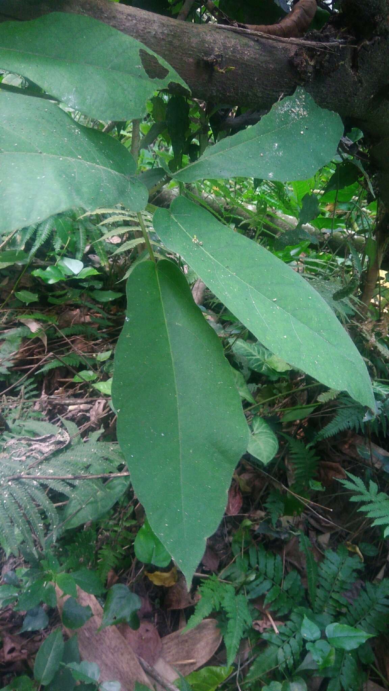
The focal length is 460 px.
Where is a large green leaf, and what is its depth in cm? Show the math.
Location: (176, 412)
Endpoints: (159, 263), (189, 581)
Apparent size = sqrt((189 - 159)**2 + (581 - 263)**2) = 319 px
Real size ~ 29.0 cm
Distance = focal length * real size / apparent size = 460 * 29.0 / 319 = 41.8 cm
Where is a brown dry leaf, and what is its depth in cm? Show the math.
Location: (188, 650)
Endpoints: (158, 671), (217, 628)
Apparent size = sqrt((217 - 158)**2 + (671 - 628)**2) = 73 px
Real size ~ 11.6 cm
Distance = focal length * real size / apparent size = 460 * 11.6 / 73 = 73.1 cm
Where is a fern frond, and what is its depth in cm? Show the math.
Location: (234, 620)
Endpoints: (231, 664), (233, 586)
Apparent size = sqrt((233 - 231)**2 + (664 - 586)**2) = 78 px
Real size ~ 12.1 cm
Distance = focal length * real size / apparent size = 460 * 12.1 / 78 = 71.4 cm
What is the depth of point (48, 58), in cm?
44.0
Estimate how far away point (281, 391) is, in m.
0.896
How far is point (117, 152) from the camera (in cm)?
43.7
